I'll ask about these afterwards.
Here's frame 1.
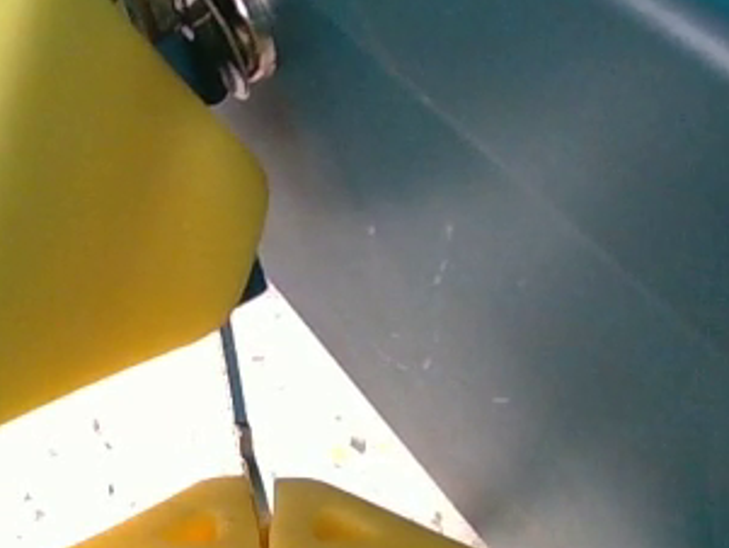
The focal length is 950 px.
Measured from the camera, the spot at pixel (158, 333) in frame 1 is 2.9 inches away.
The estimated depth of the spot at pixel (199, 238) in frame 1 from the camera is 3.0 inches.
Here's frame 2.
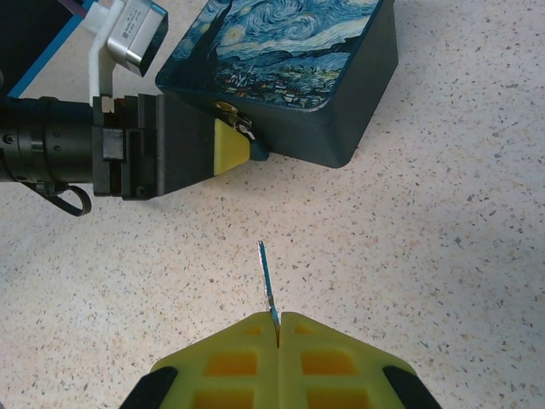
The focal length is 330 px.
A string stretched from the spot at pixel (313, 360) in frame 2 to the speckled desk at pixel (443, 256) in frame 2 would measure 6.8 inches.
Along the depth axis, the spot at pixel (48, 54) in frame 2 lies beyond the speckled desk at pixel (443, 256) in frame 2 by 16.8 inches.
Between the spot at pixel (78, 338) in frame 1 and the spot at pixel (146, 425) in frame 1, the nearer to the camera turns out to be the spot at pixel (78, 338) in frame 1.
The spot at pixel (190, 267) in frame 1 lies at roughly 3.0 inches from the camera.
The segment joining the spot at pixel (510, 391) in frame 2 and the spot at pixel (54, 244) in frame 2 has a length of 16.6 inches.
